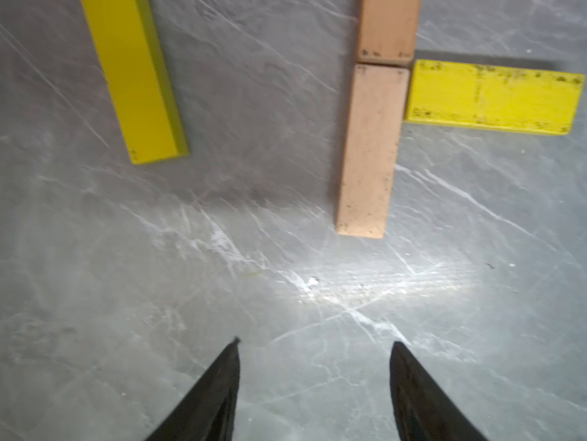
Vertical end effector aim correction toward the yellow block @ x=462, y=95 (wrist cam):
Up
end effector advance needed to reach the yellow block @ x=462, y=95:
8.2 cm
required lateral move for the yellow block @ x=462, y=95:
Right
